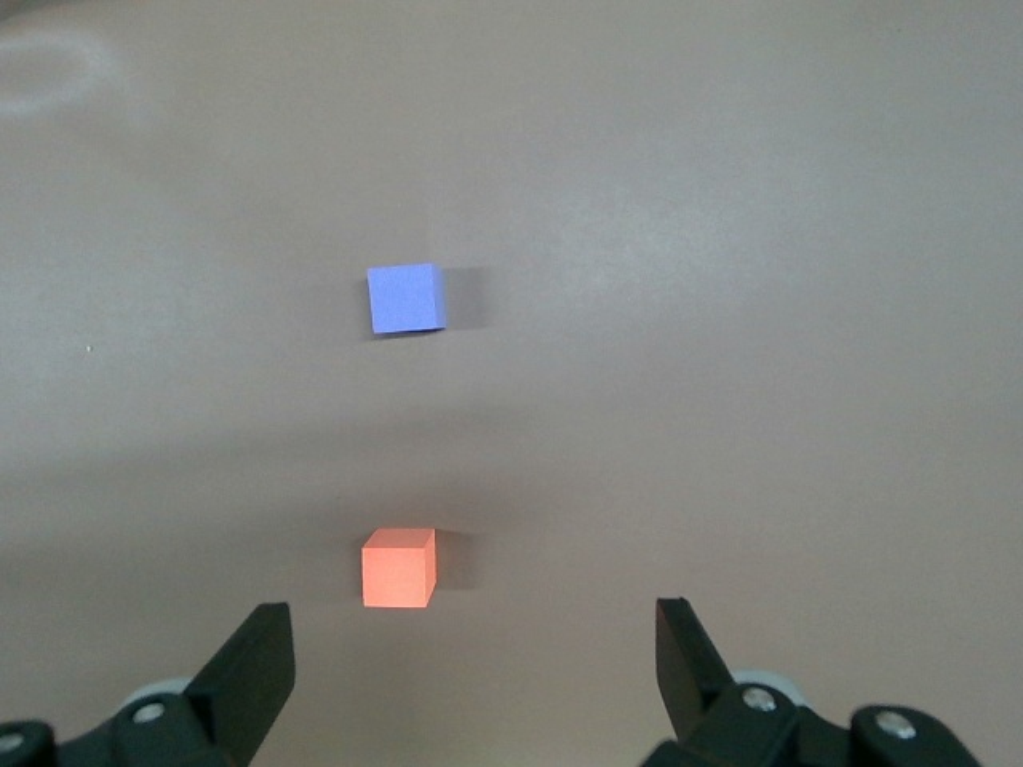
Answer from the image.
Prompt: width of the blue block at <406, 294>?
Response: 2.6 inches

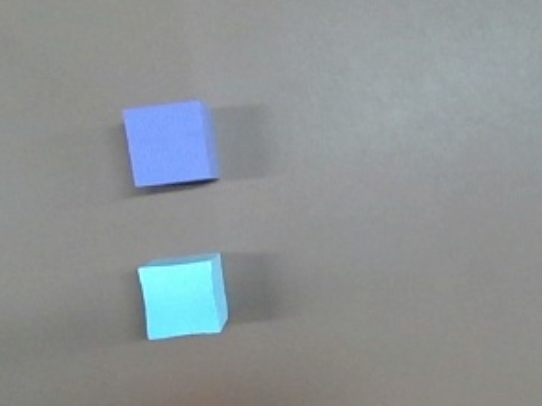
Prompt: width of the sky-blue block at <186, 300>?
Response: 2.5 inches

